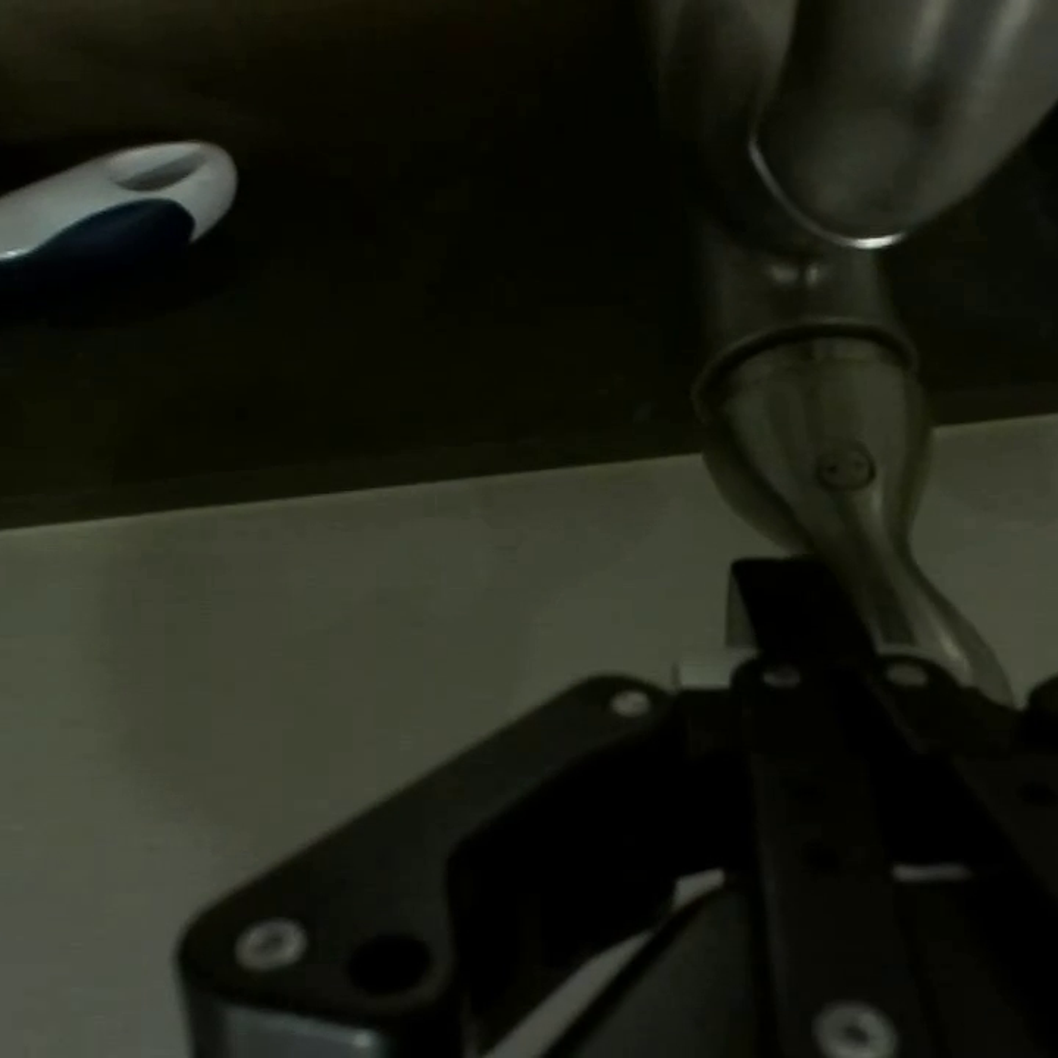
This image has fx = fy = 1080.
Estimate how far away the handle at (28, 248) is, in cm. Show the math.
True size ≈ 2.9 cm
Edge pixels: (20, 189), (35, 289)
Size in the image = √((35 - 20)² + (289 - 189)²) = 101 px
Distance = focal length × true size / size in the image = 1080 × 2.9 / 101 = 31.0 cm
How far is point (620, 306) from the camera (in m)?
0.361
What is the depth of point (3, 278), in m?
0.306
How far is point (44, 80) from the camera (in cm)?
32.5
